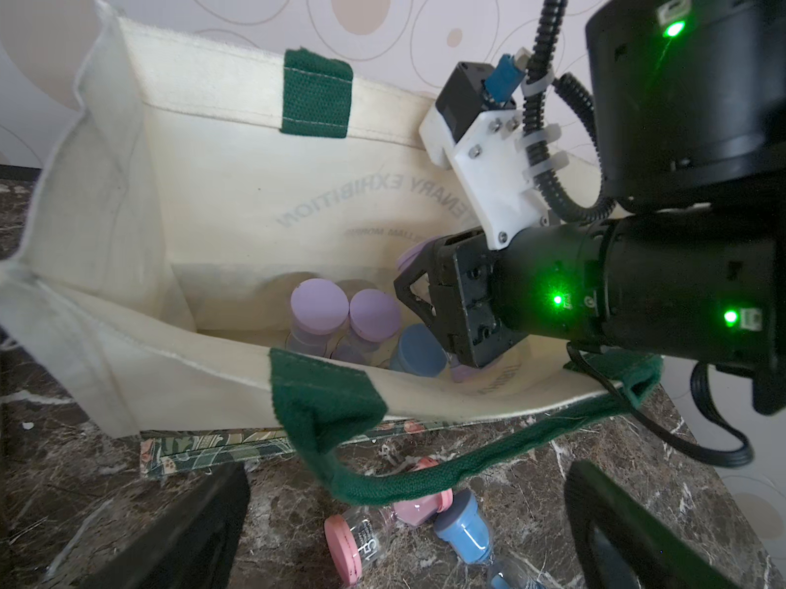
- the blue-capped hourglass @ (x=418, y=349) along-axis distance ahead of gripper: 0.153m.
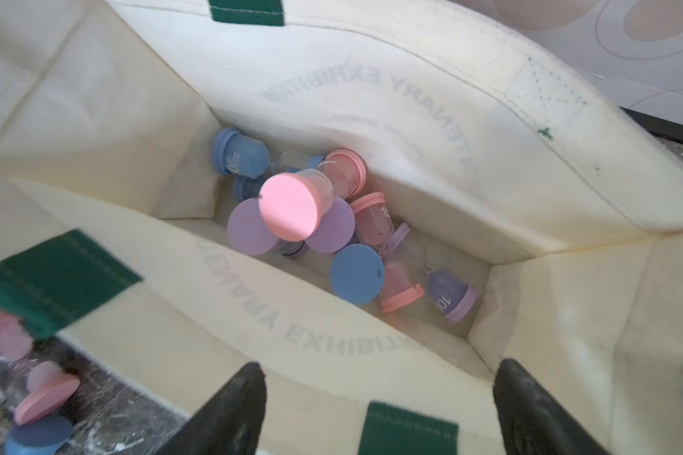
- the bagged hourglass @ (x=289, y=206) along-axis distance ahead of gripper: 0.109m.
